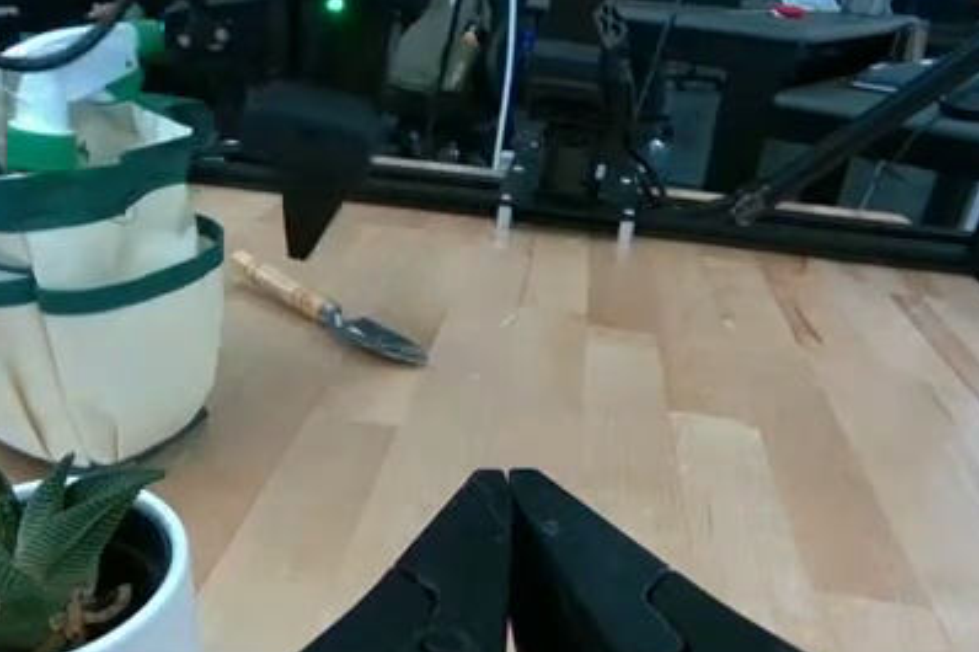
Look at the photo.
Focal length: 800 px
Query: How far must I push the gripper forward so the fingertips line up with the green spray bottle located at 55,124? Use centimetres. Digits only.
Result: 21
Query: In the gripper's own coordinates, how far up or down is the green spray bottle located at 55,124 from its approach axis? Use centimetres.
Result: 4 up
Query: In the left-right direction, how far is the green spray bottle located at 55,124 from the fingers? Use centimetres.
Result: 15 left
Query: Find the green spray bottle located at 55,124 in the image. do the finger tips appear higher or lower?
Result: lower
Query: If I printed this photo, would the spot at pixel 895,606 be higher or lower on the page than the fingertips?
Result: lower
